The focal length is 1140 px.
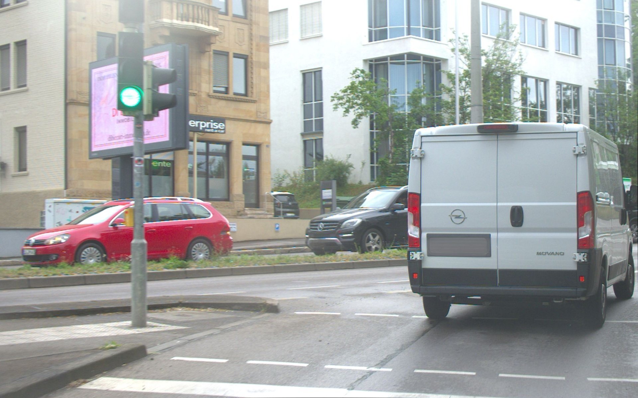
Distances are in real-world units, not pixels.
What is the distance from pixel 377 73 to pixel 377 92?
4.95 feet

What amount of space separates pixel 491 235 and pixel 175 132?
21.1 metres

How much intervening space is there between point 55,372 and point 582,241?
5591 mm

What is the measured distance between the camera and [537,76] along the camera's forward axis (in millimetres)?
61849

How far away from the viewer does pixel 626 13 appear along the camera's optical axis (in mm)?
69627

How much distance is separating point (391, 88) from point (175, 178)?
1360 centimetres

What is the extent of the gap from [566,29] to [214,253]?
146 feet

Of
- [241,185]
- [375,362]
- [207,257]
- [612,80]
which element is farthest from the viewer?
[612,80]

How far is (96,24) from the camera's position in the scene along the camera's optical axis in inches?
1638

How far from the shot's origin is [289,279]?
19143 millimetres

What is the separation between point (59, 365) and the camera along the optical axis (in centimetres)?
860

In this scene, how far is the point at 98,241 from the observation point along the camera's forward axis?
22161 mm

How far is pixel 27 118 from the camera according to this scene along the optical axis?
143ft

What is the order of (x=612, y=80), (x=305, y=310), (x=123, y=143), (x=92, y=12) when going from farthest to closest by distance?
(x=612, y=80) → (x=92, y=12) → (x=123, y=143) → (x=305, y=310)

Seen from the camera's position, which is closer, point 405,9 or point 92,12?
point 92,12

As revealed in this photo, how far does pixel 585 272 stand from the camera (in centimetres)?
1136

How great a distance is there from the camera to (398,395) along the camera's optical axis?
8178 millimetres

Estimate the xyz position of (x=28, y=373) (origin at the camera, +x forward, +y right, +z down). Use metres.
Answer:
(8.05, -2.04, 1.26)

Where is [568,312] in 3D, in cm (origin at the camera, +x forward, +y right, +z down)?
(1181, 261, 121)

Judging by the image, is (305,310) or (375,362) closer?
(375,362)

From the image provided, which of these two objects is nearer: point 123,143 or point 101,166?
point 123,143

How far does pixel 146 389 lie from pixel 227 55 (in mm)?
38844

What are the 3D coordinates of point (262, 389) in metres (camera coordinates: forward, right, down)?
(8.35, -0.40, 1.42)
